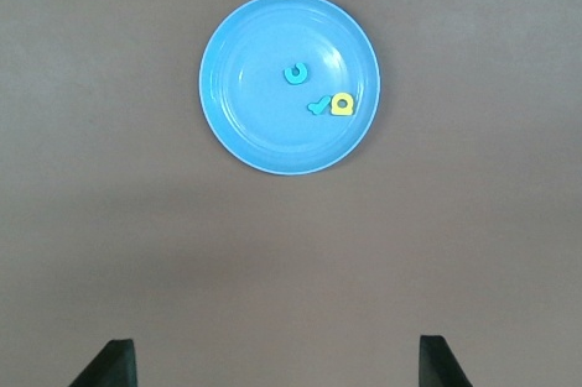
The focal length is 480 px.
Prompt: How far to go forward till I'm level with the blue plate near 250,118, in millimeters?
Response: Estimated 395mm.

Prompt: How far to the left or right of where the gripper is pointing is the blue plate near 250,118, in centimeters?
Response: 5.9cm left, more or less.

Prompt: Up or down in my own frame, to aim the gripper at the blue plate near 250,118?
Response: It's up in the gripper's frame.

